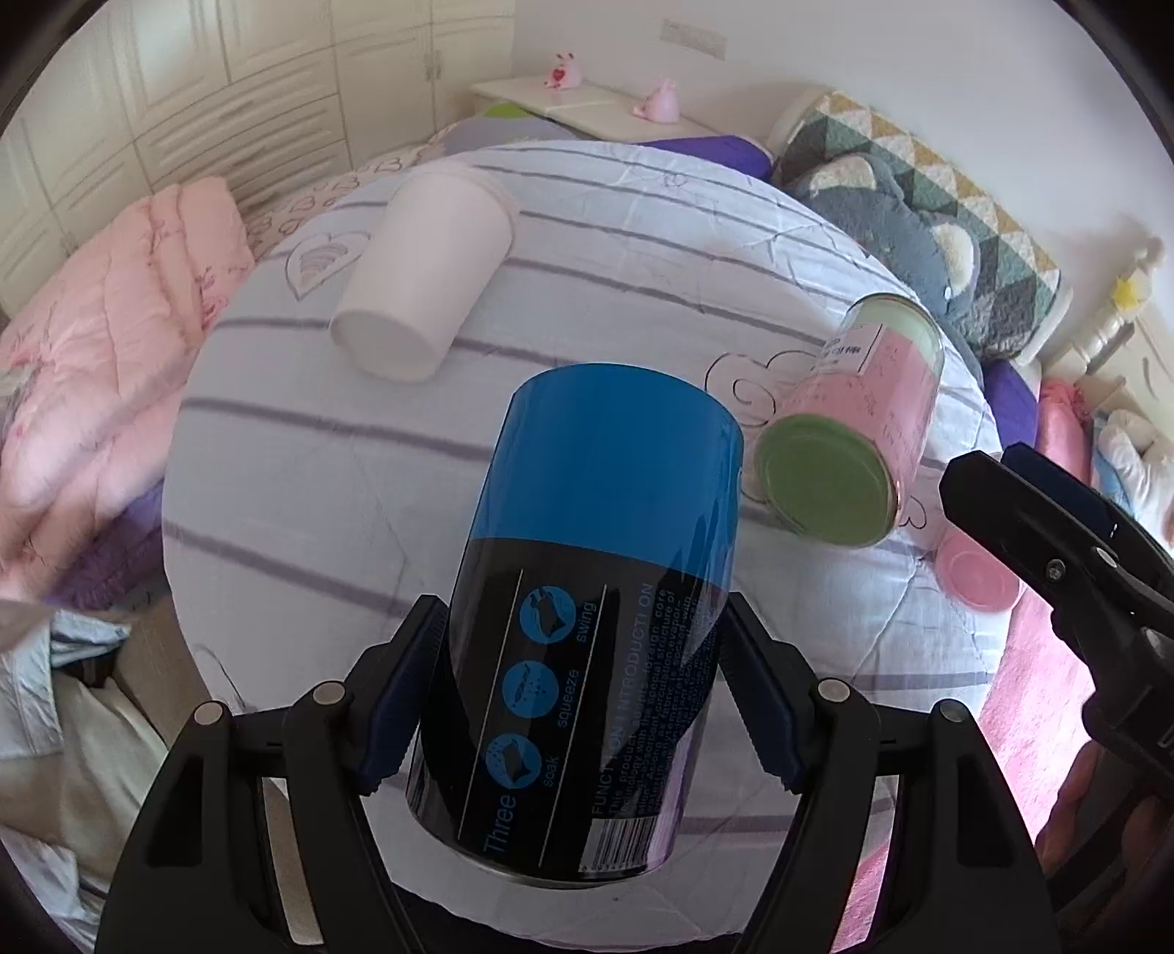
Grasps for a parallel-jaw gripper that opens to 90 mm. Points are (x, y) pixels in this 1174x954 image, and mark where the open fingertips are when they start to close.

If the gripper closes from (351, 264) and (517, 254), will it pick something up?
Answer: Yes

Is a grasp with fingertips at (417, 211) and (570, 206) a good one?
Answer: No

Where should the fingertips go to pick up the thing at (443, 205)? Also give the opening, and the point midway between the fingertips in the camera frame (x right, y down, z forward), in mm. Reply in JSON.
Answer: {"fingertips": [[354, 253], [503, 281]], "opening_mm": 87, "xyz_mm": [-74, -103, 187]}

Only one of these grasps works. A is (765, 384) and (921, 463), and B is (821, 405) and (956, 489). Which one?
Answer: A

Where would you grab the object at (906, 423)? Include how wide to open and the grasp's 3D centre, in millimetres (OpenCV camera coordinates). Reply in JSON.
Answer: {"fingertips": [[801, 341], [928, 451]], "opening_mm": 85, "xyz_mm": [140, -42, 182]}

